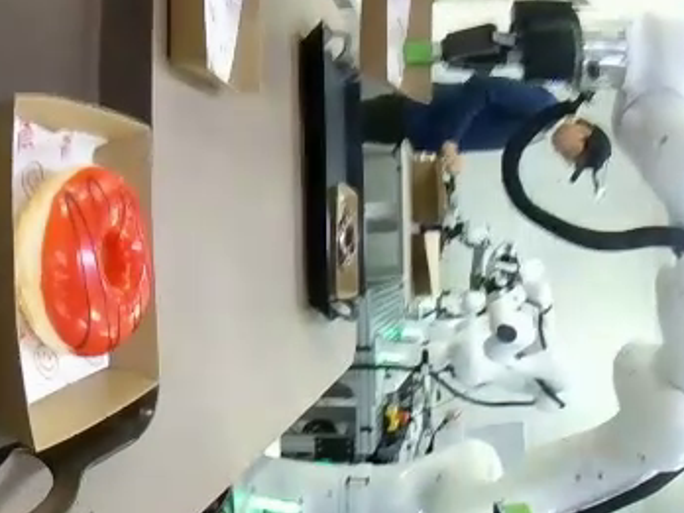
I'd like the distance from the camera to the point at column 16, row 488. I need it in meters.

~0.296 m

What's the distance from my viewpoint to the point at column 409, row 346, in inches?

~110.9 in

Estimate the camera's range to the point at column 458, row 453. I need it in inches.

~42.0 in

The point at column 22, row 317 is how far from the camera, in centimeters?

~30.2 cm

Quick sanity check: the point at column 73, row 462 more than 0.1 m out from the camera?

yes

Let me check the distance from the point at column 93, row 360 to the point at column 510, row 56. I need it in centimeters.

~52.7 cm

